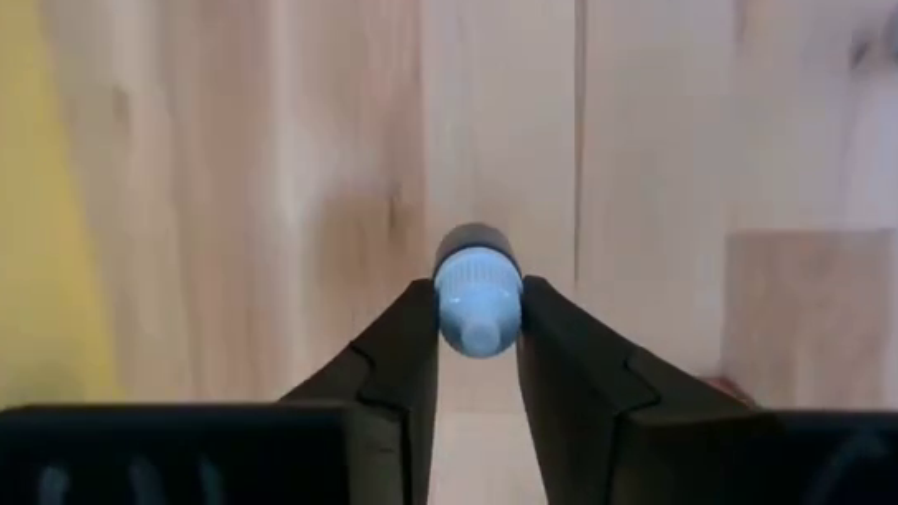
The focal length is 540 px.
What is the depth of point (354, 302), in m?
0.164
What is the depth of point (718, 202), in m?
0.153
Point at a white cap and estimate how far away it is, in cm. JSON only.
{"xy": [479, 276], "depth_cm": 9.7}
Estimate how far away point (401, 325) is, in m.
0.083
